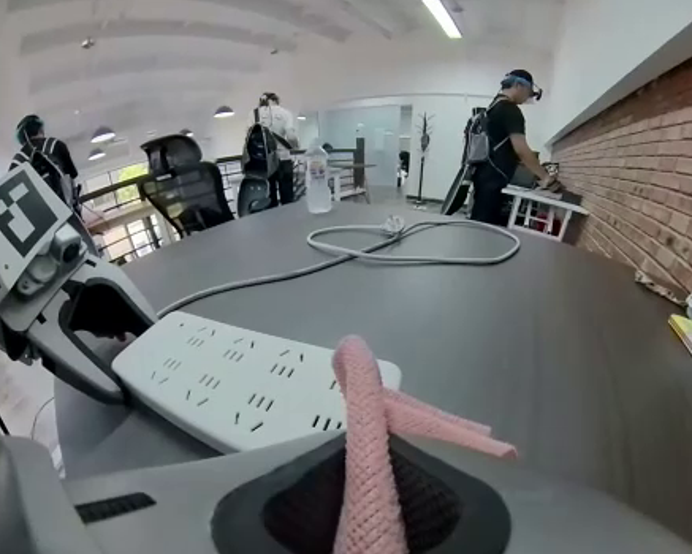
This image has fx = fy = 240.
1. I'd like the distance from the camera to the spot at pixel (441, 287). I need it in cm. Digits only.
28.6
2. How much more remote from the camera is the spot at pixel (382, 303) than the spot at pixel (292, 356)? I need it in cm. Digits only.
10.6
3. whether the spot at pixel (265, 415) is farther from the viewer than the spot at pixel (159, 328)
No.
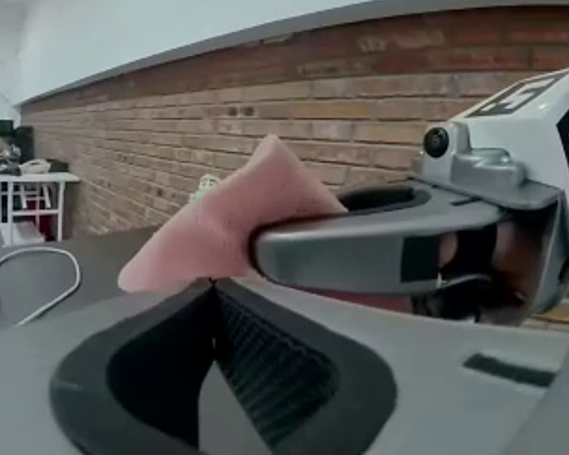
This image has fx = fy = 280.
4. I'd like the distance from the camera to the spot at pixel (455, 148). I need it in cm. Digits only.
14.5
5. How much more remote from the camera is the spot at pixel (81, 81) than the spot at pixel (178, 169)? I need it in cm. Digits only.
23.4
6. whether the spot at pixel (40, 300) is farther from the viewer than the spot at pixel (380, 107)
No.
